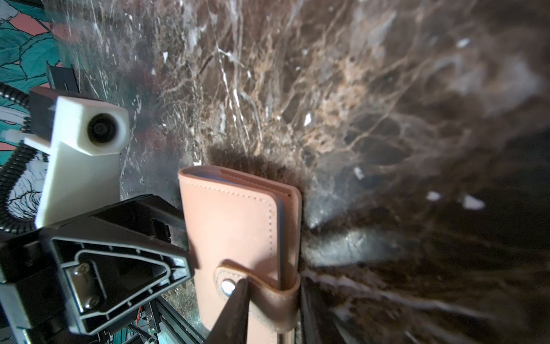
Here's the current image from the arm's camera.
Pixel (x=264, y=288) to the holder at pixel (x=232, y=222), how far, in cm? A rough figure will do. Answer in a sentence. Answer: Pixel (x=264, y=288) and the holder at pixel (x=232, y=222) sit about 3 centimetres from each other.
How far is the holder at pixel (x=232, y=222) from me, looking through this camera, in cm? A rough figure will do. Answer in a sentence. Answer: The estimated depth of the holder at pixel (x=232, y=222) from the camera is 9 centimetres.
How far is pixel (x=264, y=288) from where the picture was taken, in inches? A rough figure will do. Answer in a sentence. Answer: The z-distance from the camera to pixel (x=264, y=288) is 3 inches.
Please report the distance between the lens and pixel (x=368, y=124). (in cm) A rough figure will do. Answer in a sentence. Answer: The range from the camera to pixel (x=368, y=124) is 6 centimetres.
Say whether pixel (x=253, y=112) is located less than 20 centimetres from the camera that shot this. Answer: yes
